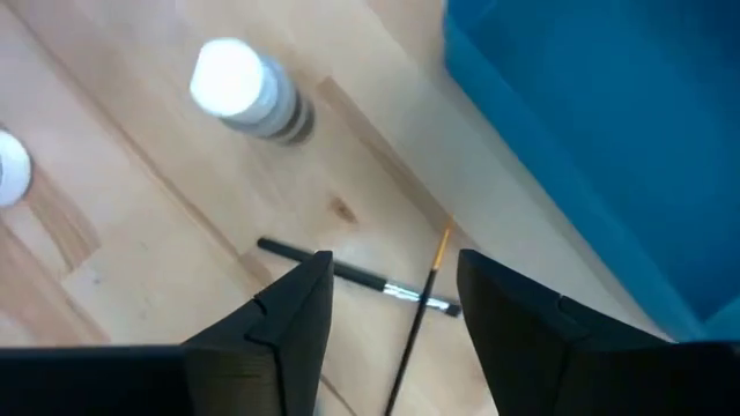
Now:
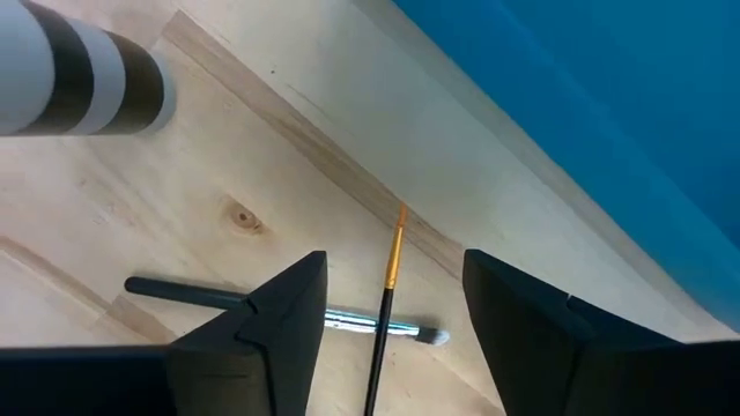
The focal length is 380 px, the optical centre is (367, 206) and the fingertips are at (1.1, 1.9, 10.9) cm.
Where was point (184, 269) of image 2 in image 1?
[296, 238]
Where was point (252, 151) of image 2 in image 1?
[356, 167]
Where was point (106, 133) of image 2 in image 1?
[268, 139]
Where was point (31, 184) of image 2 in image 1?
[213, 166]
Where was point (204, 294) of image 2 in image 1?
[306, 256]
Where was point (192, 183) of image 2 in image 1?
[315, 183]
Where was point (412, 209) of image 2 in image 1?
[454, 220]
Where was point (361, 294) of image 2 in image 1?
[412, 273]
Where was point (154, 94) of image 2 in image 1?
[308, 122]
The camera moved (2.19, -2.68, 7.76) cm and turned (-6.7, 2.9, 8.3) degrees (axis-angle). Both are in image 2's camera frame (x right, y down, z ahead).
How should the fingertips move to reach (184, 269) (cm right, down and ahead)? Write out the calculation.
Same point in image 1: (296, 238)
Lens distortion: small
With the camera's turn undone = (296, 238) rotated by (6.7, -2.9, -8.3) degrees = (279, 205)
Shift in x = 279 - 184 = 95 px
Pixels from centre = 279 - 367 = -88 px
Depth = (focal length * move right - pixels from centre * move ahead) / shift = (380 * 2.19 - (-88) * 7.76) / 95 = (832.2 - (-682.88)) / 95 = 1515.08 / 95 = 15.9 cm
Right of the camera = (x - centre x) * depth / focal length = (184 - 367) * 15.9 / 380 = -7.7 cm
Down from the camera = (y - centre y) * depth / focal length = (269 - 206) * 15.9 / 380 = 2.6 cm
From the fingertips = (right, down, depth) - fingertips = (-7.7, 2.6, 15.9) - (1.1, 1.9, 10.9) = (-8.8, 0.7, 5.0) cm
Between the fingers? no
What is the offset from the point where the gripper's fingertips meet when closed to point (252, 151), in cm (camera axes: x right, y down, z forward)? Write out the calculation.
Same point in image 1: (356, 167)
Lens distortion: small
With the camera's turn undone = (356, 167) rotated by (6.7, -2.9, -8.3) degrees = (327, 125)
Shift in x = 327 - 252 = 75 px
Pixels from centre = 327 - 367 = -40 px
Depth = (focal length * move right - pixels from centre * move ahead) / shift = (380 * 2.19 - (-40) * 7.76) / 75 = (832.2 - (-310.4)) / 75 = 1142.6 / 75 = 15.2 cm
Right of the camera = (x - centre x) * depth / focal length = (252 - 367) * 15.2 / 380 = -4.6 cm
Down from the camera = (y - centre y) * depth / focal length = (151 - 206) * 15.2 / 380 = -2.2 cm
From the fingertips = (right, down, depth) - fingertips = (-4.6, -2.2, 15.2) - (1.1, 1.9, 10.9) = (-5.7, -4.1, 4.3) cm
Between the fingers? no
